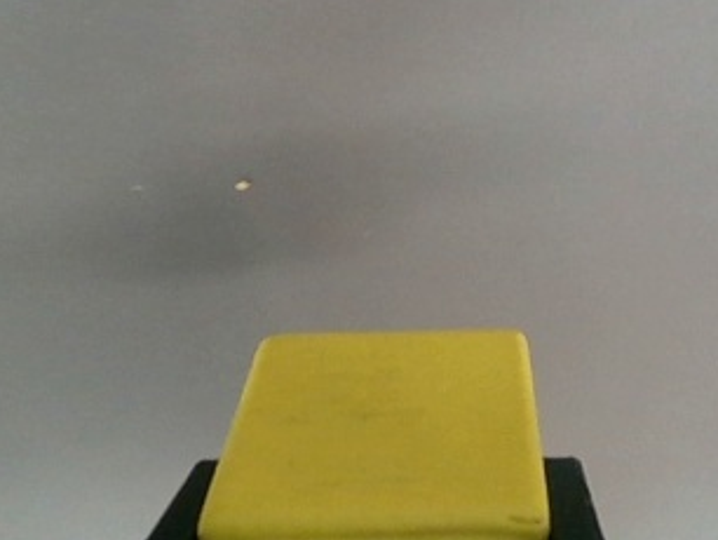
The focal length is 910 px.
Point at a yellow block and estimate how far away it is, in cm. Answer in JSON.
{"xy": [376, 529], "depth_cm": 13.1}
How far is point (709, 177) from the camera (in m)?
0.380
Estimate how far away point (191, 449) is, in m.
0.449
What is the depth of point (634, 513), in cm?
45.8
